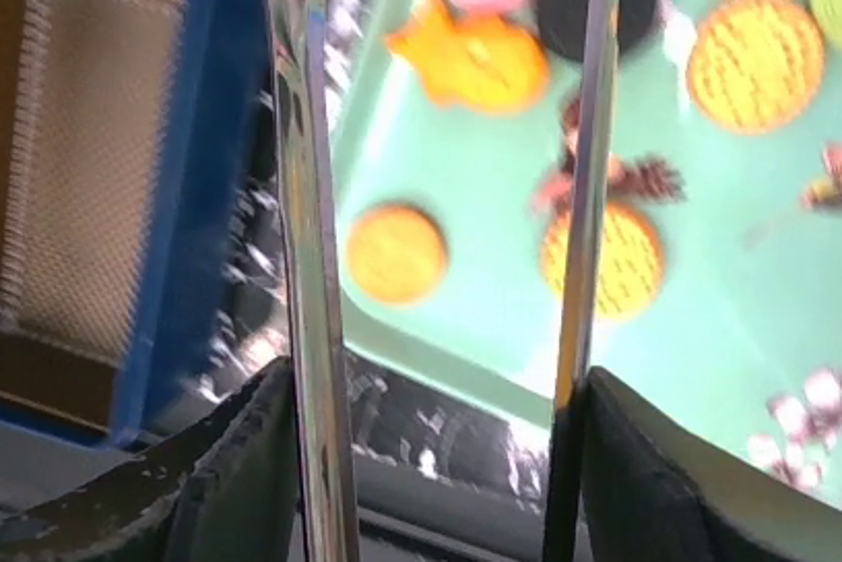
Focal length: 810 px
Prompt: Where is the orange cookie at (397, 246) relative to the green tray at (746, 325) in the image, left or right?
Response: left

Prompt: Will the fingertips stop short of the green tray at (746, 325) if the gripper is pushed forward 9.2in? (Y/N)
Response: N

